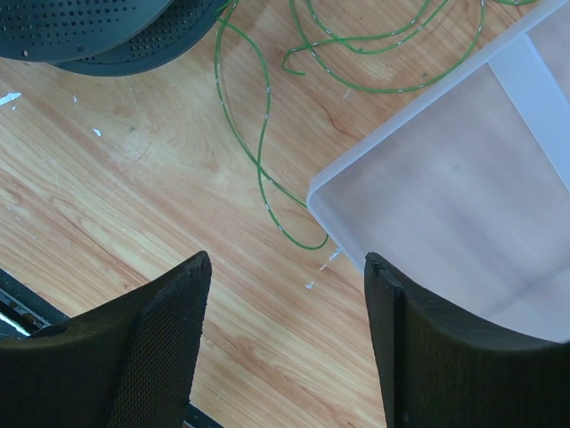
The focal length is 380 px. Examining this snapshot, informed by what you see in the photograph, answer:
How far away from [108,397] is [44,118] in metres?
0.267

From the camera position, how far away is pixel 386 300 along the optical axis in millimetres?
113

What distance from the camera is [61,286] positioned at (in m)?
0.308

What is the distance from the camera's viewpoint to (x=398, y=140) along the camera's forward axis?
0.260 m

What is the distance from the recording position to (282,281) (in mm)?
292

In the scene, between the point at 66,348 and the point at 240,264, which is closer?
the point at 66,348

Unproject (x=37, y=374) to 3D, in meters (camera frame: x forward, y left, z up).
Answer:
(0.054, 0.034, -0.022)

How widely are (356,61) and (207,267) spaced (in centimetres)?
18.0

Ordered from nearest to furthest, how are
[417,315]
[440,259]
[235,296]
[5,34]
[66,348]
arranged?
[66,348], [417,315], [5,34], [440,259], [235,296]

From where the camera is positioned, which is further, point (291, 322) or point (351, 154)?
point (291, 322)

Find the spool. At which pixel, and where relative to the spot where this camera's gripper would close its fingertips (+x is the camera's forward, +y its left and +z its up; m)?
[63, 27], offset (0.048, 0.114, 0.113)

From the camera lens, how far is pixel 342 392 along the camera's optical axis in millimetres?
310

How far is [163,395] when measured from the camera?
100 millimetres

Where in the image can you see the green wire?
(259, 131)

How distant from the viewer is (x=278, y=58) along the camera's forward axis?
0.838ft

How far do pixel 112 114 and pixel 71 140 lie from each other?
37 millimetres

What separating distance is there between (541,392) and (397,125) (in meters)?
0.201

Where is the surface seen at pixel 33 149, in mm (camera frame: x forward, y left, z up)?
(284, 181, 47)

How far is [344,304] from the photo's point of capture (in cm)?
29.2
